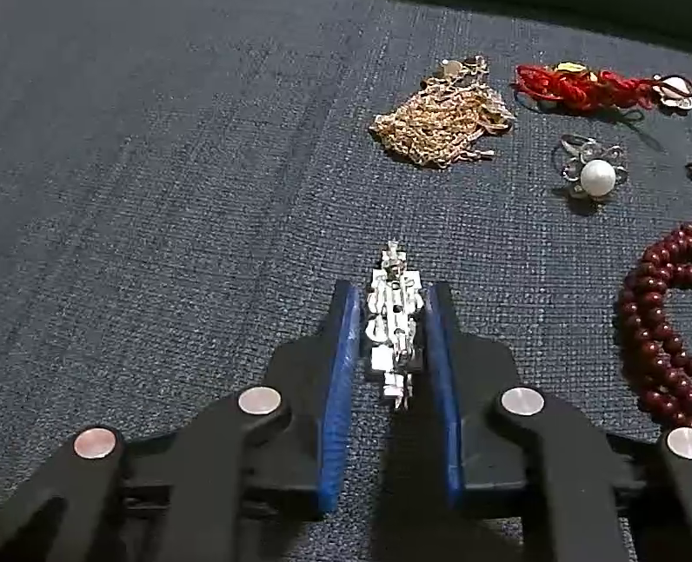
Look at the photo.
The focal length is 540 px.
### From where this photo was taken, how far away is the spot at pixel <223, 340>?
~12.9 centimetres

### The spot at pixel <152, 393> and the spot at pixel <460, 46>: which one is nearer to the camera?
the spot at pixel <152, 393>

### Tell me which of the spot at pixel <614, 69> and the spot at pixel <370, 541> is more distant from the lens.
the spot at pixel <614, 69>

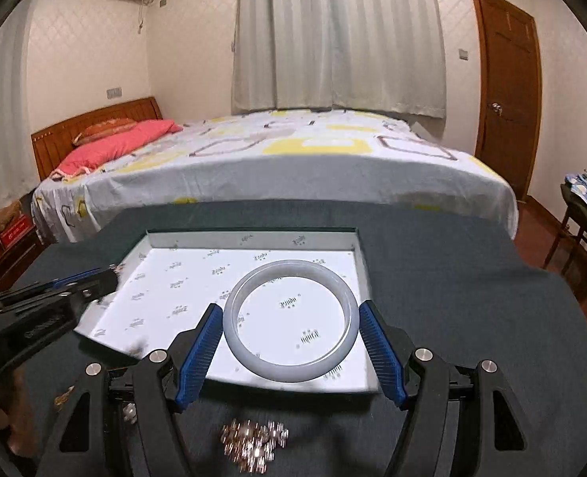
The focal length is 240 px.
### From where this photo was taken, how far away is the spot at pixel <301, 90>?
~155.1 centimetres

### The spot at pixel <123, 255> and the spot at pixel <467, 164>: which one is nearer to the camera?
the spot at pixel <123, 255>

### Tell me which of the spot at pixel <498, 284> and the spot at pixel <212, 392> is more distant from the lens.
the spot at pixel <498, 284>

